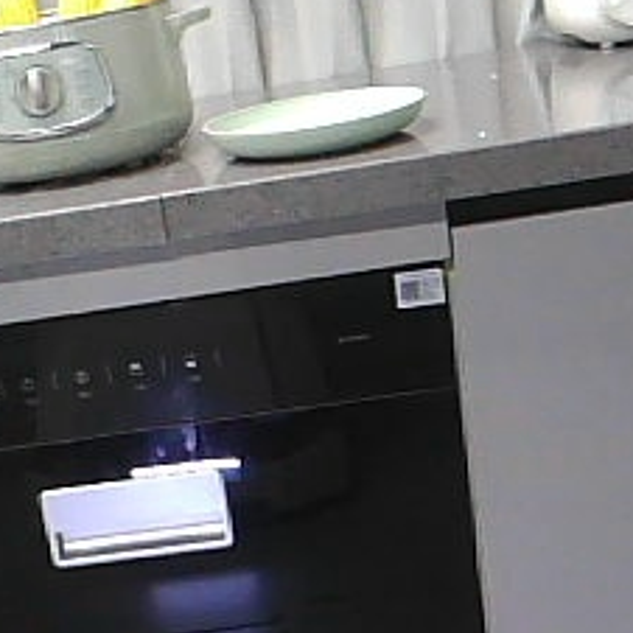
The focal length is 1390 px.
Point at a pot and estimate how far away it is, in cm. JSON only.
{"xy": [85, 93], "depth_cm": 117.7}
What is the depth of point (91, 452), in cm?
121.2
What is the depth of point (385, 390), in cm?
118.4
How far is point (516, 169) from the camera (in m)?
1.097
